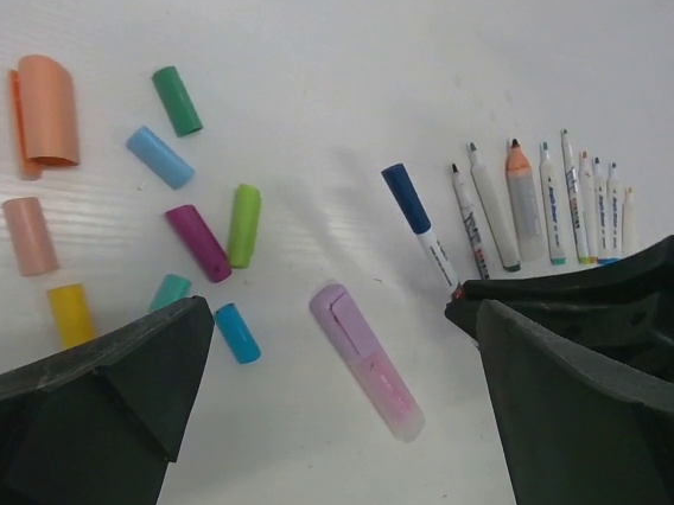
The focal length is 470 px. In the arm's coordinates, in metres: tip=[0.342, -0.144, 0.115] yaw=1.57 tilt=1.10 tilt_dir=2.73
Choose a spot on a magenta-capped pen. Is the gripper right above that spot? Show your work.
Magenta-capped pen: pixel (186, 221)
Going straight down, the gripper lands at: (219, 298)
Error right in the picture: about -0.021 m
Error up in the picture: about 0.037 m
Picture right, in the arm's axes = (cos(yaw), sin(yaw)) = (cos(1.57), sin(1.57)) = (0.001, 1.000)
Picture up, in the arm's axes = (-sin(yaw), cos(yaw)) = (-1.000, 0.001)
Move = error right * picture right + error up * picture up = -0.021 * (0.001, 1.000) + 0.037 * (-1.000, 0.001) = (-0.037, -0.021) m
New position = tip + move = (0.342, -0.144) + (-0.037, -0.021) = (0.305, -0.165) m
Length of the move = sqrt((-0.037)^2 + (-0.021)^2) = 0.043 m
Lined up (within 0.02 m)? 0.043 >= 0.02, so no
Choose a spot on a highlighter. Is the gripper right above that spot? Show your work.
Highlighter: pixel (339, 317)
Going straight down, the gripper lands at: (219, 298)
Error right in the picture: about 0.063 m
Error up in the picture: about -0.011 m
Picture right, in the arm's axes = (cos(yaw), sin(yaw)) = (cos(1.57), sin(1.57)) = (0.001, 1.000)
Picture up, in the arm's axes = (-sin(yaw), cos(yaw)) = (-1.000, 0.001)
Move = error right * picture right + error up * picture up = 0.063 * (0.001, 1.000) + (-0.011) * (-1.000, 0.001) = (0.011, 0.063) m
New position = tip + move = (0.342, -0.144) + (0.011, 0.063) = (0.353, -0.081) m
Length of the move = sqrt(0.011^2 + 0.063^2) = 0.064 m
Lined up (within 0.02 m)? 0.064 >= 0.02, so no
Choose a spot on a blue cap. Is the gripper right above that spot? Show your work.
Blue cap: pixel (394, 174)
Going straight down, the gripper lands at: (219, 298)
Error right in the picture: about 0.068 m
Error up in the picture: about 0.063 m
Picture right, in the arm's axes = (cos(yaw), sin(yaw)) = (cos(1.57), sin(1.57)) = (0.001, 1.000)
Picture up, in the arm's axes = (-sin(yaw), cos(yaw)) = (-1.000, 0.001)
Move = error right * picture right + error up * picture up = 0.068 * (0.001, 1.000) + 0.063 * (-1.000, 0.001) = (-0.063, 0.068) m
New position = tip + move = (0.342, -0.144) + (-0.063, 0.068) = (0.279, -0.076) m
Length of the move = sqrt((-0.063)^2 + 0.068^2) = 0.093 m
Lined up (within 0.02 m)? 0.093 >= 0.02, so no
